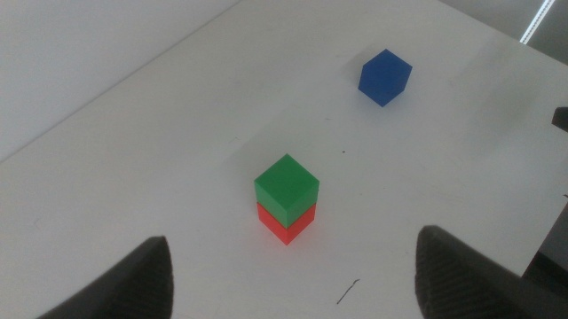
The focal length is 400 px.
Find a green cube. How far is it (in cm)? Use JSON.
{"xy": [287, 186], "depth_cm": 41.1}
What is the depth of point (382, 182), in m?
0.55
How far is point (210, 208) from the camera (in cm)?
53.1
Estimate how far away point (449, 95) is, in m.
0.62
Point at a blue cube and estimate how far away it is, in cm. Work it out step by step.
Pixel: (385, 74)
Opposite edges: (370, 96), (398, 57)
Apparent size = sqrt((398 - 370)^2 + (96 - 57)^2) = 48 px
True size ≈ 6.8 cm
Distance from the camera = focal length * true size / apparent size = 400 * 6.8 / 48 = 56.7 cm
